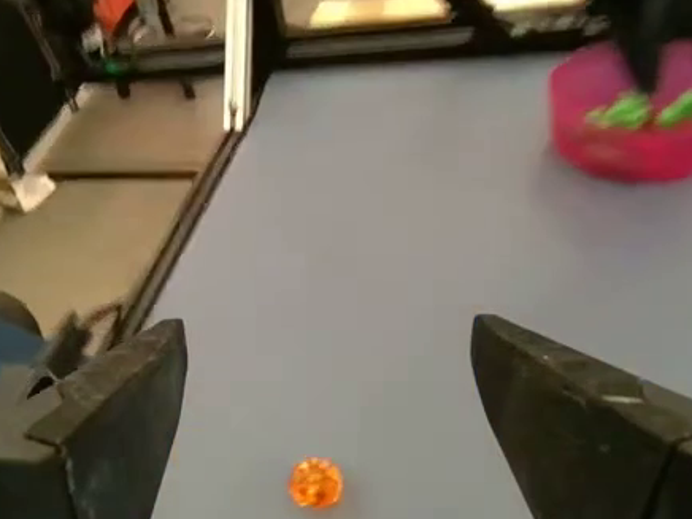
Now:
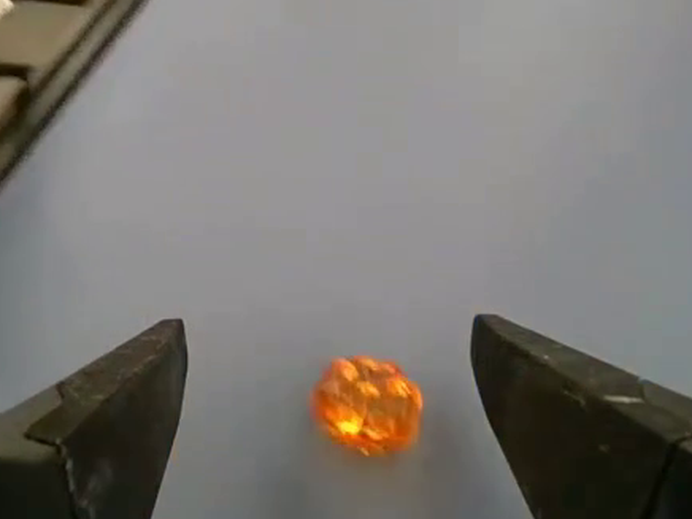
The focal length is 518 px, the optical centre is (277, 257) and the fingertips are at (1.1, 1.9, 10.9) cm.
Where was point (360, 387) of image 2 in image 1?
[311, 475]
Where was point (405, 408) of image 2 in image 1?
[334, 485]
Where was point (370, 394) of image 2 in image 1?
[316, 478]
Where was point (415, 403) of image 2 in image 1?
[338, 483]
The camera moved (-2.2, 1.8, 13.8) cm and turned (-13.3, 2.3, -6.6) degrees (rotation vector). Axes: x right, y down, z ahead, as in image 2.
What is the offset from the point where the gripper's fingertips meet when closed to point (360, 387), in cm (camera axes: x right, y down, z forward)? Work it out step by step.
Match in image 1: (311, 475)
Lens distortion: small
With the camera's turn undone = (311, 475) rotated by (13.3, -2.3, 6.6) degrees = (272, 345)
Shift in x = 272 − 360 = -88 px
Pixels from centre = 272 − 277 = -5 px
Depth = (focal length × move right − pixels from centre × move ahead) ÷ shift = (518 × (-2.2) − (-5) × 13.8) ÷ (-88) = (-1139.6 − (-69)) ÷ (-88) = -1070.6 ÷ (-88) = 12.2 cm
Right of the camera = (x − centre x) × depth ÷ focal length = (360 − 277) × 12.2 ÷ 518 = 2.0 cm
Down from the camera = (y − centre y) × depth ÷ focal length = (387 − 257) × 12.2 ÷ 518 = 3.1 cm
Offset = (right, down, depth) − fingertips = (2.0, 3.1, 12.2) − (1.1, 1.9, 10.9) = (0.9, 1.2, 1.3) cm
Between the fingers? maybe
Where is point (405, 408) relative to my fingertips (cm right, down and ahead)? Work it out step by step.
Match in image 1: (334, 485)
Lens distortion: small
With the camera's turn undone = (334, 485) rotated by (13.3, -2.3, 6.6) degrees = (292, 356)
Shift in x = 292 − 405 = -113 px
Pixels from centre = 292 − 277 = 15 px
Depth = (focal length × move right − pixels from centre × move ahead) ÷ shift = (518 × (-2.2) − 15 × 13.8) ÷ (-113) = (-1139.6 − 207) ÷ (-113) = -1346.6 ÷ (-113) = 11.9 cm
Right of the camera = (x − centre x) × depth ÷ focal length = (405 − 277) × 11.9 ÷ 518 = 2.9 cm
Down from the camera = (y − centre y) × depth ÷ focal length = (408 − 257) × 11.9 ÷ 518 = 3.5 cm
Offset = (right, down, depth) − fingertips = (2.9, 3.5, 11.9) − (1.1, 1.9, 10.9) = (1.8, 1.6, 1.0) cm
Between the fingers? no
